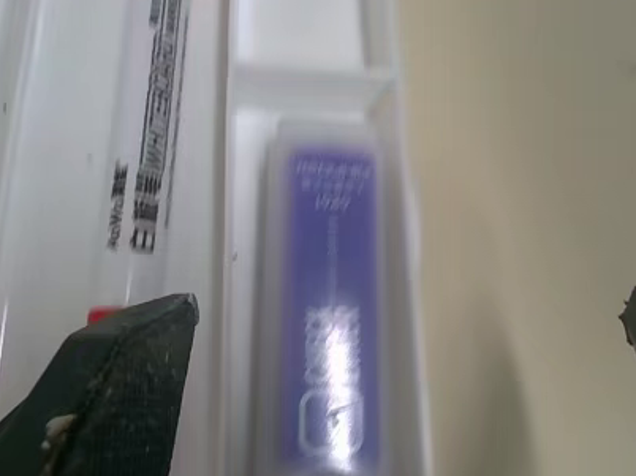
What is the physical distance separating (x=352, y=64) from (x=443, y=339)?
6.7 centimetres

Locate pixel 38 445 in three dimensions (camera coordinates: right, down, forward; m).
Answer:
(-0.027, 0.021, 0.063)

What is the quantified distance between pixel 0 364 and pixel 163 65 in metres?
0.068

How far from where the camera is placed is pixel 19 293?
120 millimetres

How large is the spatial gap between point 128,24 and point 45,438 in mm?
102

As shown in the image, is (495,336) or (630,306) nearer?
(630,306)

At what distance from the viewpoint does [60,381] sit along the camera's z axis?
0.233ft

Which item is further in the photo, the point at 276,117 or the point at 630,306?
the point at 276,117

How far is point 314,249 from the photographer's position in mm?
126

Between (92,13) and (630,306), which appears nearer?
(630,306)

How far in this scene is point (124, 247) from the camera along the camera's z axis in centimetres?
12.4

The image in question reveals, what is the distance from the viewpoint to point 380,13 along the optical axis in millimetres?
150

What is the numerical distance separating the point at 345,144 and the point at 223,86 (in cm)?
2.9

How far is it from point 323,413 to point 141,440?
45 mm

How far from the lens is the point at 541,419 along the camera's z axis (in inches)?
4.97

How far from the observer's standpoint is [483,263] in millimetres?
135

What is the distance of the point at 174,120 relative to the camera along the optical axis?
13.4 cm

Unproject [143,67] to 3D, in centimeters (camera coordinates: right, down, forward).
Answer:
(-3.7, -3.6, 13.6)

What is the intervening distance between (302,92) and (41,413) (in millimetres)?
92

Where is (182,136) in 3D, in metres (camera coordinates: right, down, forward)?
(-0.028, -0.021, 0.134)

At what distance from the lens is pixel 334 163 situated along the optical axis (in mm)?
133
